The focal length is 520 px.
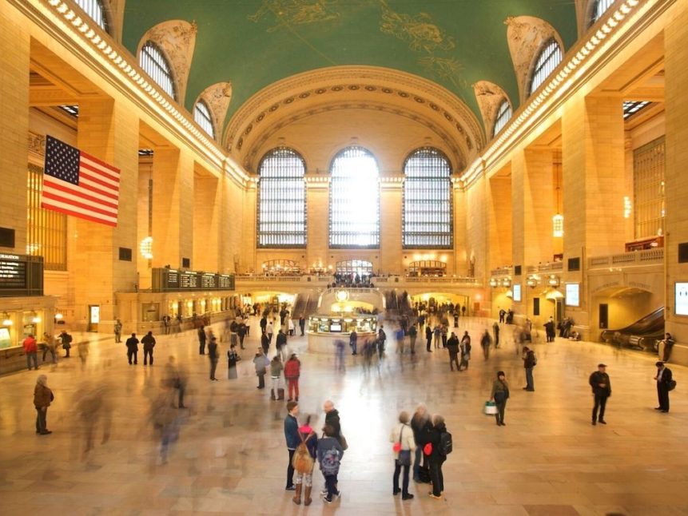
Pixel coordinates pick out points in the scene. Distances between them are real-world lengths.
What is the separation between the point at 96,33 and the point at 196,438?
17.6 metres

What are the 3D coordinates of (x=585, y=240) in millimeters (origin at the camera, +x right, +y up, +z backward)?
(10005, 713, -21672)

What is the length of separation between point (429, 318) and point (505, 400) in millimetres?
21270

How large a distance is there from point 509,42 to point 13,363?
88.1 ft

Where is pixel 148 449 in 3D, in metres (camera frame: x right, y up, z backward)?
(-2.72, -2.66, -7.12)

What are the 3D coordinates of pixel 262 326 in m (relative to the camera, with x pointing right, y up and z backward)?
(-2.90, -2.43, -18.29)

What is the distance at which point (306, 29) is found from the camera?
31.7 m

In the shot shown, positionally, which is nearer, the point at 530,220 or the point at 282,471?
the point at 282,471

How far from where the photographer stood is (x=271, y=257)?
4744 centimetres

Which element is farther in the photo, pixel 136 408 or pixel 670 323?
pixel 670 323

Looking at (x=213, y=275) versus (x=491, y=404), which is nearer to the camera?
(x=491, y=404)

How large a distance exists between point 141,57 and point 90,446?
22687 mm

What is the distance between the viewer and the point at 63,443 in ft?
24.1

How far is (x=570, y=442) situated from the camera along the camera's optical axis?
25.1 ft

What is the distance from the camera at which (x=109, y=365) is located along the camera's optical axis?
14.1 m

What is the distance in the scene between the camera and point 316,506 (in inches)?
215

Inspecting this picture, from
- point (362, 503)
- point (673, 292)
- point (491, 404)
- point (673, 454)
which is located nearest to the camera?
point (362, 503)

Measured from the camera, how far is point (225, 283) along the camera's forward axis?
111ft

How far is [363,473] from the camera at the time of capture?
6.44 metres

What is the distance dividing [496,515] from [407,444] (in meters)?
1.09

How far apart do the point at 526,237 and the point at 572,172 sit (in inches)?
251

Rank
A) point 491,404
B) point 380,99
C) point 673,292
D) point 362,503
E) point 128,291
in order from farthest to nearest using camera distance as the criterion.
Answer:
point 380,99 > point 128,291 > point 673,292 > point 491,404 > point 362,503

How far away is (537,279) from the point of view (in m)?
27.0
